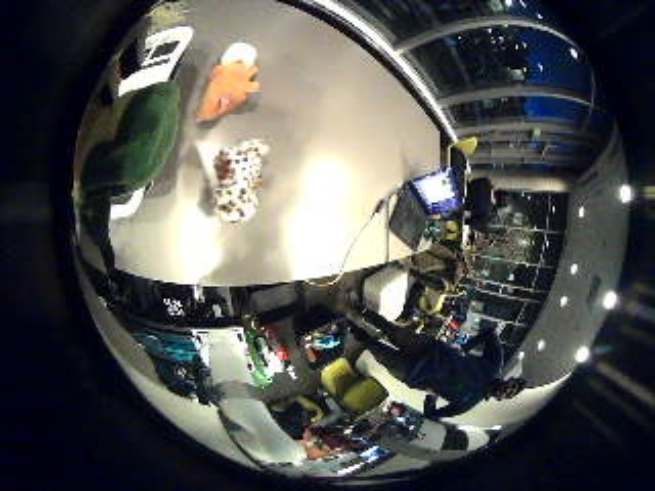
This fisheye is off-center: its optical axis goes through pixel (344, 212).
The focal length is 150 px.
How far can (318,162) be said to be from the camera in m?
0.429

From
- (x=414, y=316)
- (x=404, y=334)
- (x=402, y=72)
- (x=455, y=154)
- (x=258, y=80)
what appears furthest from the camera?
(x=414, y=316)

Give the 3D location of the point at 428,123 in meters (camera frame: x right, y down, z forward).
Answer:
(0.573, -0.565, 0.908)

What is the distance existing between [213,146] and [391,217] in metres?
0.670

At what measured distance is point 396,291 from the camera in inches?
55.84

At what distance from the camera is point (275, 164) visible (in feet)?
1.159

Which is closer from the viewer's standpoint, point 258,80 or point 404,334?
point 258,80

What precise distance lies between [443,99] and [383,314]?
3.245 meters

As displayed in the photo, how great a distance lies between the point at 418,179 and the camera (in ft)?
2.229

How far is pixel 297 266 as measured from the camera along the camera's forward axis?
0.407 metres

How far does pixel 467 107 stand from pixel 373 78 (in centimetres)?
329.2

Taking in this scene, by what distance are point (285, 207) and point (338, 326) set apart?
1234 mm

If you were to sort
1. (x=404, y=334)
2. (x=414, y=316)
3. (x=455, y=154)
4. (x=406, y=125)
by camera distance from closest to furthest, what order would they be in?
(x=406, y=125) → (x=404, y=334) → (x=455, y=154) → (x=414, y=316)

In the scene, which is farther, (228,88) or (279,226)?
(279,226)

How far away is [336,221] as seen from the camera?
19.07 inches

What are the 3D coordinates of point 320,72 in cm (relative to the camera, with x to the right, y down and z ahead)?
(-8.5, -43.1, 39.5)

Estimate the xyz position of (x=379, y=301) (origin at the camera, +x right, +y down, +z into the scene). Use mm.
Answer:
(315, 917, 1284)

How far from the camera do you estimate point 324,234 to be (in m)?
0.457

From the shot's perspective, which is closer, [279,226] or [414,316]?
[279,226]

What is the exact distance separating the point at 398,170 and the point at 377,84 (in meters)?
0.405

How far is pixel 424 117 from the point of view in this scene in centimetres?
86.3

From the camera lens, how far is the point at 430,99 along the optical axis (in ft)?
6.232

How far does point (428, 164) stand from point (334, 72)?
30.77 inches
